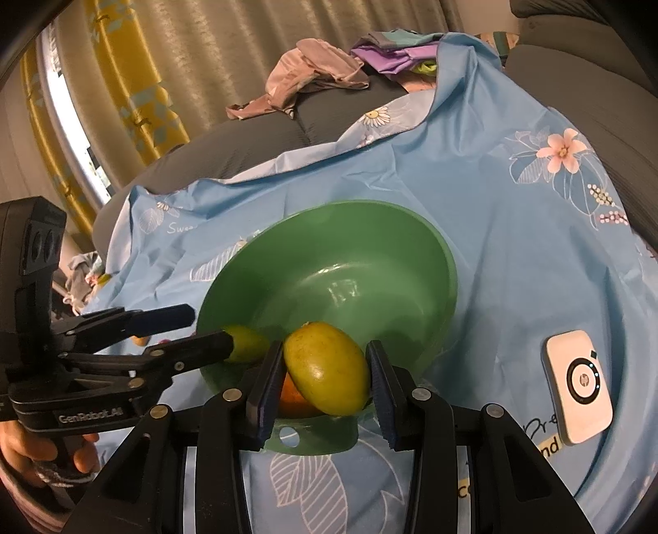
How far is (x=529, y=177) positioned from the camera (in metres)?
0.32

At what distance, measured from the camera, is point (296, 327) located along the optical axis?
254mm

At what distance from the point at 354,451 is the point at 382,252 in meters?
0.18

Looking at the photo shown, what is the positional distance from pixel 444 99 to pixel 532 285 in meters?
0.43

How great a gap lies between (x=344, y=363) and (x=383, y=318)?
0.458ft

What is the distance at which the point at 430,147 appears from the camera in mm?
440

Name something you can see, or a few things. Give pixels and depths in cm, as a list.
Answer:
- yellow-green mango (326, 367): 9.4 cm

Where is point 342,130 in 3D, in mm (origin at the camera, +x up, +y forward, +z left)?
(348, 507, -33)

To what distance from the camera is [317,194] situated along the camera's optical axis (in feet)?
1.45

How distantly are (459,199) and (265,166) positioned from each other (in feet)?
1.39

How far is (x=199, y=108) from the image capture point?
0.75 meters

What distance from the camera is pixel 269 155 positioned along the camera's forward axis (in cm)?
54.0

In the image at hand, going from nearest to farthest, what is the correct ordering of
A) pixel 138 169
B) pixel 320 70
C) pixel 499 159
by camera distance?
1. pixel 499 159
2. pixel 320 70
3. pixel 138 169

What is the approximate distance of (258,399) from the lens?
74mm

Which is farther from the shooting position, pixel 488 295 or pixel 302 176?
pixel 302 176

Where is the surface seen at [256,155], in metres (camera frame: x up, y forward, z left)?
(0.304, 0.537, 0.172)

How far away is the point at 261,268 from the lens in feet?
0.86

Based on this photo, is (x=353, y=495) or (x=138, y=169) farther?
(x=138, y=169)
